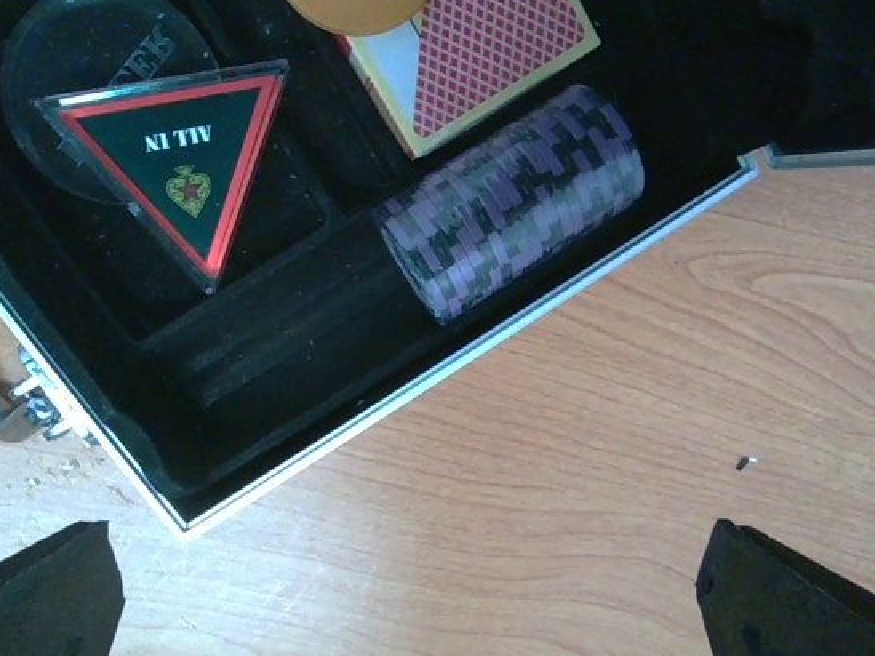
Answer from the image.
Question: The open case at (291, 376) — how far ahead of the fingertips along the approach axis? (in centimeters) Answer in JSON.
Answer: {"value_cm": 10.5}

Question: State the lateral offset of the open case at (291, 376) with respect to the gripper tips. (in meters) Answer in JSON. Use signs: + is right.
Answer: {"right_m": -0.039}

